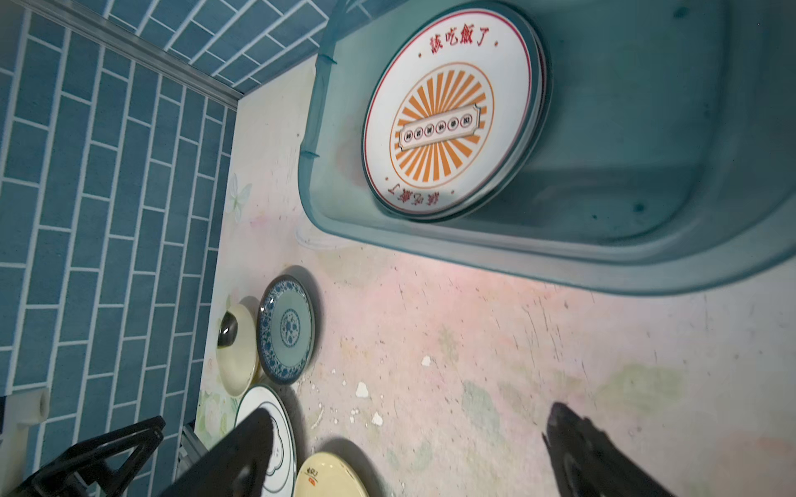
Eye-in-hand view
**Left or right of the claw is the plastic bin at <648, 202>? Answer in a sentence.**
Relative to the gripper, the plastic bin at <648, 202> is on the right.

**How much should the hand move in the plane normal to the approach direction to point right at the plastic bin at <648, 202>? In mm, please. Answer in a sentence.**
Aligning the claw with the plastic bin at <648, 202> in the gripper's own frame takes 172 mm to the right and 32 mm up.

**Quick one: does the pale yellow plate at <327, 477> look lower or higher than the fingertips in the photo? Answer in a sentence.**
The pale yellow plate at <327, 477> is lower in the photo.

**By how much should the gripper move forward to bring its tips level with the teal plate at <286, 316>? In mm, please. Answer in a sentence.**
Depth-wise, along the approach, the teal plate at <286, 316> lies in front of the fingers by 289 mm.

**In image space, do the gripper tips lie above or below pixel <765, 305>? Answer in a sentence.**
In the picture, the gripper tips are below pixel <765, 305>.

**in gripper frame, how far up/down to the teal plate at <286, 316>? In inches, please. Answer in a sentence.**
The up/down offset of the teal plate at <286, 316> from the tool axis, in the gripper frame, is 7.3 in down.

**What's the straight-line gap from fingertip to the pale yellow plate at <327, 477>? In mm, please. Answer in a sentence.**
The distance separating the pale yellow plate at <327, 477> from the fingertips is 344 mm.

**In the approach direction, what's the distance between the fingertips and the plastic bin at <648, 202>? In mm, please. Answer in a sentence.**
In the pointing direction, the distance still to close between the jaws and the plastic bin at <648, 202> is 131 mm.

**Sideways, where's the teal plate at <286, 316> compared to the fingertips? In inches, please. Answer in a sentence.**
To be in line with the teal plate at <286, 316>, the fingertips should slide 7.2 in to the left.

